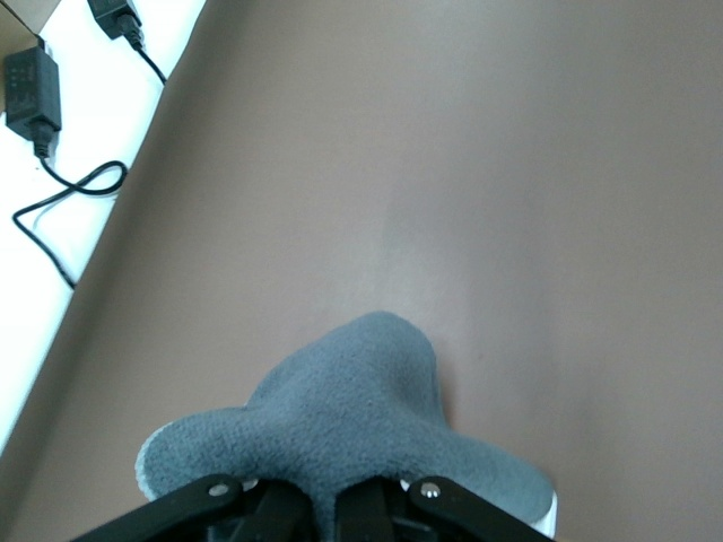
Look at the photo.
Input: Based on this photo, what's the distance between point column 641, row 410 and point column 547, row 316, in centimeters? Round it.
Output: 9
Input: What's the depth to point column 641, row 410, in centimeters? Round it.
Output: 33
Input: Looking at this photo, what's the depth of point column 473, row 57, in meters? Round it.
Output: 0.45
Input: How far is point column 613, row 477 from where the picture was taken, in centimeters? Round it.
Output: 32
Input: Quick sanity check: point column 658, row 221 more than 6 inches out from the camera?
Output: Yep.
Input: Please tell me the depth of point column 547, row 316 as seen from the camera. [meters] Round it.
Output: 0.36
